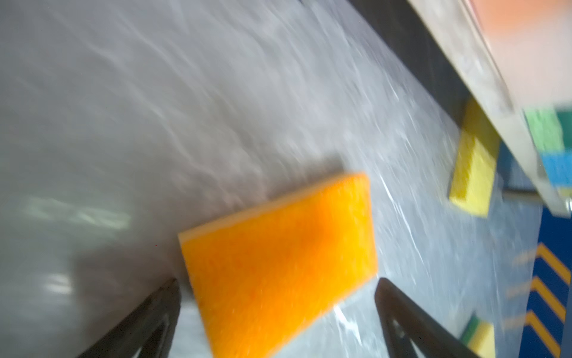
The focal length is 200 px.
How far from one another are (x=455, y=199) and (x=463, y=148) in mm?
58

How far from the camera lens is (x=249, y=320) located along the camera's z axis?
0.327 feet

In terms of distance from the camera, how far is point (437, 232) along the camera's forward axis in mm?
231

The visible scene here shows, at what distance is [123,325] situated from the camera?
0.219 feet

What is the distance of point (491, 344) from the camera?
28.7 centimetres

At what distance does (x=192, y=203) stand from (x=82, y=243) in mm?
42

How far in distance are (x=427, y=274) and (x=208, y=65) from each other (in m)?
0.283

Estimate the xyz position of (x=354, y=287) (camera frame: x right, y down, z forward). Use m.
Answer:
(0.051, 0.070, 0.135)

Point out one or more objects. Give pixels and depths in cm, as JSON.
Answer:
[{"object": "bench", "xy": [124, 124], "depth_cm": 8.4}, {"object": "orange sponge", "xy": [278, 257], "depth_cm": 10.5}]

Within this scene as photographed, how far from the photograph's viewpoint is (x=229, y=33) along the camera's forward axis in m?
0.104

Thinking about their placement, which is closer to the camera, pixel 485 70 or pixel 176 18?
pixel 176 18

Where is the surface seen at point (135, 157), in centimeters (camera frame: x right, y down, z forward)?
(-6.2, -0.8, 8.7)

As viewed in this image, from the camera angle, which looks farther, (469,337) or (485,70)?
(469,337)

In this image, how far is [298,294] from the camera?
0.370 feet

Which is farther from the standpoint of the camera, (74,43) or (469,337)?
(469,337)

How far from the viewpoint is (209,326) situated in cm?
9.1

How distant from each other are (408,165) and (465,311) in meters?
0.259

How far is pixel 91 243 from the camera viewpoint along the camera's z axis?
0.267ft
